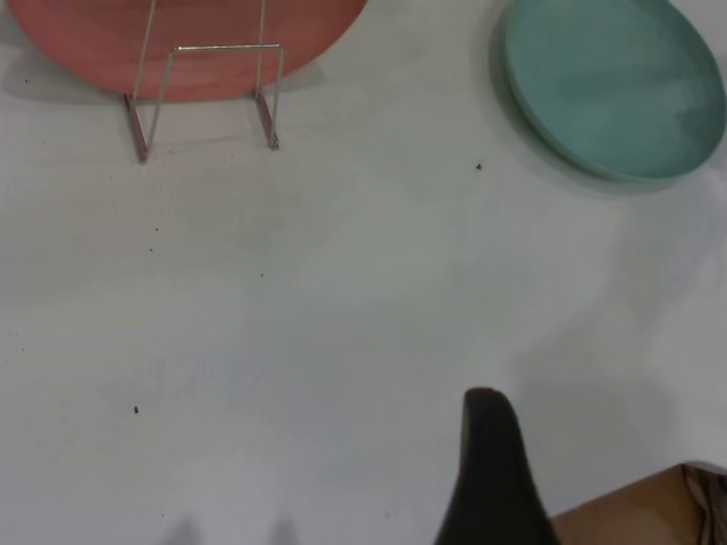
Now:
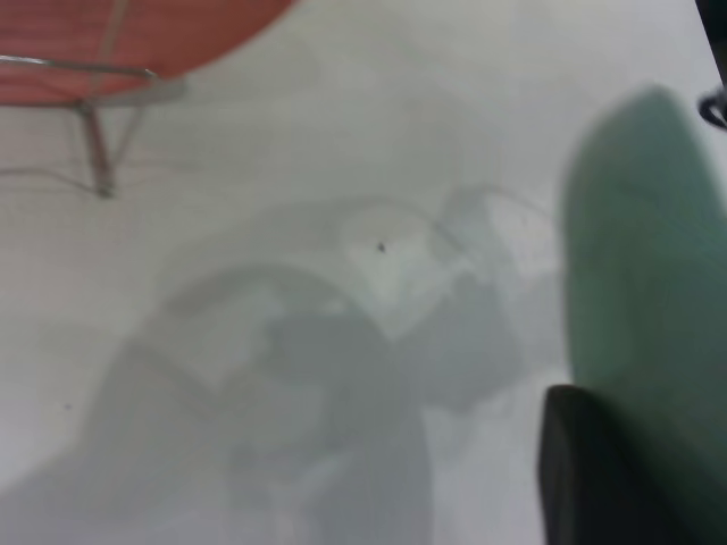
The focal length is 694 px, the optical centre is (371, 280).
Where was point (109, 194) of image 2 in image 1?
[278, 148]
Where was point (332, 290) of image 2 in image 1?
[440, 200]
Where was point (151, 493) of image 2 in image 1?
[321, 331]
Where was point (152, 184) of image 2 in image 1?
[304, 139]
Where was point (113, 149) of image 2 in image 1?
[277, 120]
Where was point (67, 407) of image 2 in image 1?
[264, 277]
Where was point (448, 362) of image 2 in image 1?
[546, 250]
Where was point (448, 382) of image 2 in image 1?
[546, 265]
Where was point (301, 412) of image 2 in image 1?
[423, 284]
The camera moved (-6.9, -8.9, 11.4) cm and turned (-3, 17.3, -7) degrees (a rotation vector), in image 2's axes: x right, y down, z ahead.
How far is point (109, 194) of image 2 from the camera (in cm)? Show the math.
In image 1: (278, 148)
Lens distortion: small
Corrected for the turn = (278, 148) rotated by (3, -17.3, 7) degrees = (68, 71)
Parallax in y = 71 − 194 = -123 px
Pixels from centre = 71 − 280 = -209 px
Depth = (focal length × move down − pixels from centre × move ahead) / parallax = (694 × (-8.9) − (-209) × 11.4) / (-123) = (-6176.6 − (-2382.6)) / (-123) = -3794 / (-123) = 30.8 cm
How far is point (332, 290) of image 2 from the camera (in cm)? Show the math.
In image 1: (440, 200)
Lens distortion: small
Corrected for the turn = (440, 200) rotated by (3, -17.3, 7) degrees = (240, 158)
Parallax in y = 158 − 290 = -132 px
Pixels from centre = 158 − 280 = -122 px
Depth = (focal length × move down − pixels from centre × move ahead) / parallax = (694 × (-8.9) − (-122) × 11.4) / (-132) = (-6176.6 − (-1390.8)) / (-132) = -4785.8 / (-132) = 36.3 cm
